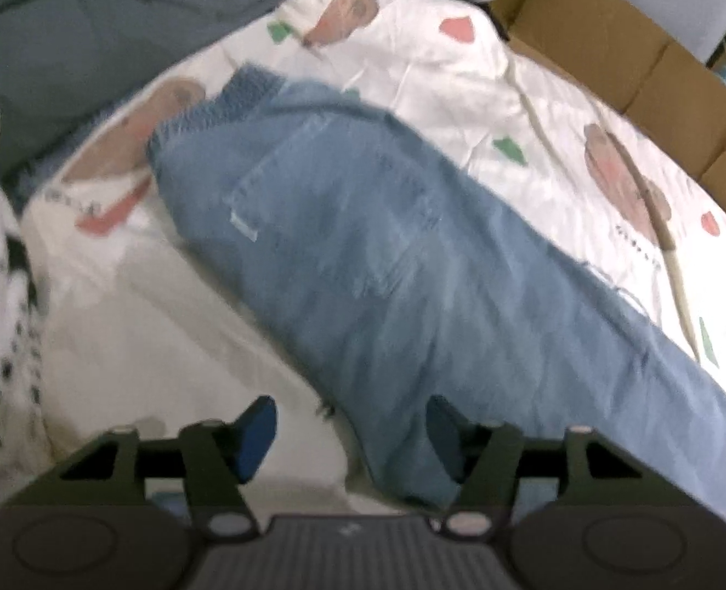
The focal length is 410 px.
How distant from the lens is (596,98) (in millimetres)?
608

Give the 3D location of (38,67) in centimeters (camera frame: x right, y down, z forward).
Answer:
(-34.4, -25.0, 28.1)

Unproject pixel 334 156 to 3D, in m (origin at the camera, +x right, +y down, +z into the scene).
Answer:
(-0.026, -0.131, 0.371)

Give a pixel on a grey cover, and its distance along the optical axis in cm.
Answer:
[80, 5], 28.3 cm

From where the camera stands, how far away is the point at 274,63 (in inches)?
18.52

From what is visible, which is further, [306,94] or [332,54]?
[332,54]

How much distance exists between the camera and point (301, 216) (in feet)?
1.12

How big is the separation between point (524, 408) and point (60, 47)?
0.60 m

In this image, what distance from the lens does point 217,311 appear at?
318mm

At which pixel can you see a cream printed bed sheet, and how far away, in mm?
[464,65], 531 mm

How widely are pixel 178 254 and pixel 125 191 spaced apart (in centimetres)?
11.1

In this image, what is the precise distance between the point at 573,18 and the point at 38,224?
3.019ft

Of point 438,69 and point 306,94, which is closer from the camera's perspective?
point 306,94

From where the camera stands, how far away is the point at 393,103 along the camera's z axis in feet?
1.52

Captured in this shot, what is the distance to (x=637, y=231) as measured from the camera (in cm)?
47.0

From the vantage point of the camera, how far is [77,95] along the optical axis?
0.35 m

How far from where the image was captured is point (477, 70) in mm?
541

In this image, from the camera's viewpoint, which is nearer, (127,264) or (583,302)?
(127,264)

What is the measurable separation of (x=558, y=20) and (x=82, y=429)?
0.97 meters
